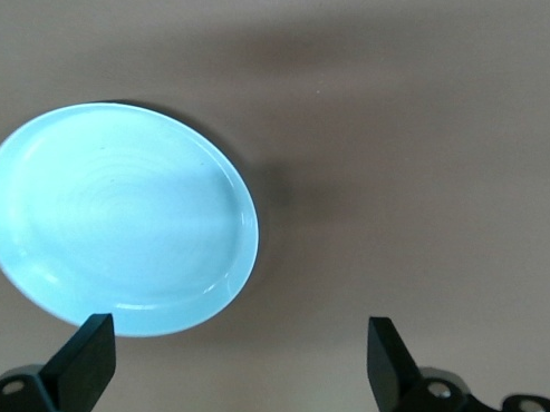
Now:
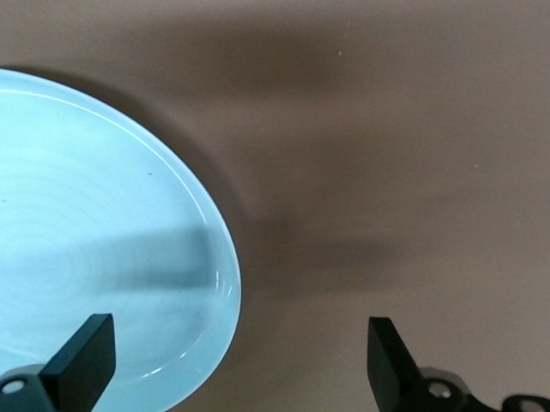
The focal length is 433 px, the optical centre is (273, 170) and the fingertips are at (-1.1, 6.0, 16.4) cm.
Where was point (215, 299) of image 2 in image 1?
[242, 236]
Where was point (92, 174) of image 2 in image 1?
[166, 163]
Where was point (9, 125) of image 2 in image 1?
[118, 134]
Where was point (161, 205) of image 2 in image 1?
[208, 182]
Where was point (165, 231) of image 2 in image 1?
[209, 195]
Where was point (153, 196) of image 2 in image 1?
[203, 176]
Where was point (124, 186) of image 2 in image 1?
[185, 170]
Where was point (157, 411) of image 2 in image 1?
[210, 315]
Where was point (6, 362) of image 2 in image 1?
[104, 287]
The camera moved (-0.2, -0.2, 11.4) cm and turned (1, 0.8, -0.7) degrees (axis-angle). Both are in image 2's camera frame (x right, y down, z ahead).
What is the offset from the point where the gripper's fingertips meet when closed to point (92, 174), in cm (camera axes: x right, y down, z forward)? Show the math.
Same point in image 1: (166, 163)
Lens distortion: small
Corrected for the turn = (166, 163) rotated by (-1, -0.8, 0.7) degrees = (160, 169)
Disparity in x = 160 - 92 = 68 px
Pixels from centre = 160 - 273 = -113 px
Depth = (focal length · move right - pixels from centre · move ahead) / disparity = (433 · (-0.2) - (-113) · 11.4) / 68 = (-86.6 - (-1288.2)) / 68 = 1201.6 / 68 = 17.7 cm
Right of the camera = (x - centre x) · depth / focal length = (92 - 273) · 17.7 / 433 = -7.4 cm
Down from the camera = (y - centre y) · depth / focal length = (174 - 170) · 17.7 / 433 = 0.2 cm
From the fingertips = (right, down, depth) - fingertips = (-7.4, 0.2, 17.7) - (-1.1, 6.0, 16.4) = (-6.3, -5.8, 1.3) cm
Would the fingertips close on that exact spot? no
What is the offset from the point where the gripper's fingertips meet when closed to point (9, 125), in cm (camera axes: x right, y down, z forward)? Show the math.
Same point in image 1: (118, 134)
Lens distortion: small
Corrected for the turn = (118, 134) rotated by (-1, -0.8, 0.7) degrees = (112, 140)
Disparity in x = 112 - 9 = 103 px
Pixels from centre = 112 - 273 = -161 px
Depth = (focal length · move right - pixels from centre · move ahead) / disparity = (433 · (-0.2) - (-161) · 11.4) / 103 = (-86.6 - (-1835.4)) / 103 = 1748.8 / 103 = 17.0 cm
Right of the camera = (x - centre x) · depth / focal length = (9 - 273) · 17.0 / 433 = -10.4 cm
Down from the camera = (y - centre y) · depth / focal length = (125 - 170) · 17.0 / 433 = -1.8 cm
From the fingertips = (right, down, depth) - fingertips = (-10.4, -1.8, 17.0) - (-1.1, 6.0, 16.4) = (-9.3, -7.8, 0.6) cm
Would the fingertips close on that exact spot? no
